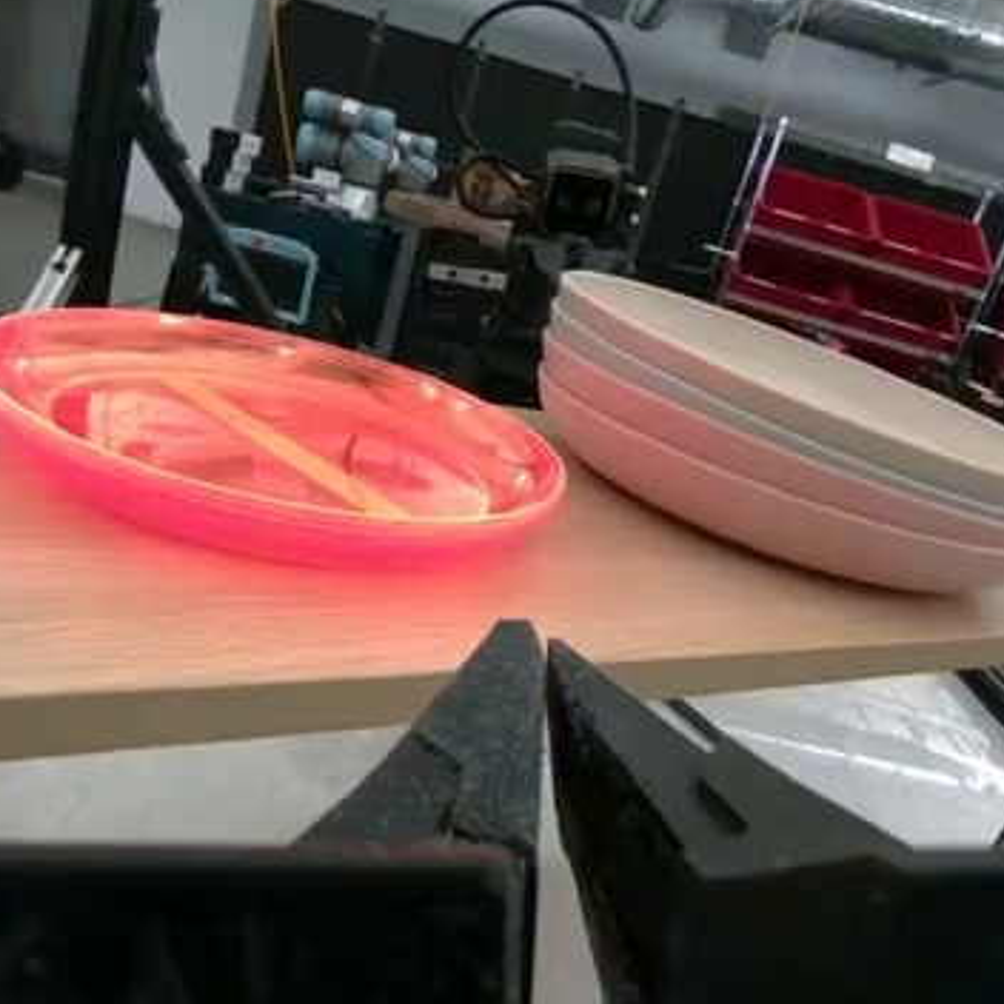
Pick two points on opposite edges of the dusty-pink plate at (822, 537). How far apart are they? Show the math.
Real span ~ 14.3 cm
Edges: (562, 432), (1001, 583)
Span in pixels = sqrt((1001 - 562)**2 + (583 - 432)**2) = 464 px
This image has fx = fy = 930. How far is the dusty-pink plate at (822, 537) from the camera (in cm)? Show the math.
Distance from the camera = focal length * real span / span in pixels = 930 * 14.3 / 464 = 28.7 cm
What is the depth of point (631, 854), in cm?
7.0
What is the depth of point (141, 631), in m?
0.15
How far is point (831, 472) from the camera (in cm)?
25.4
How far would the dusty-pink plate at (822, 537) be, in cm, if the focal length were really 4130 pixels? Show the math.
Distance from the camera = focal length * real span / span in pixels = 4130 * 14.3 / 464 = 127.3 cm
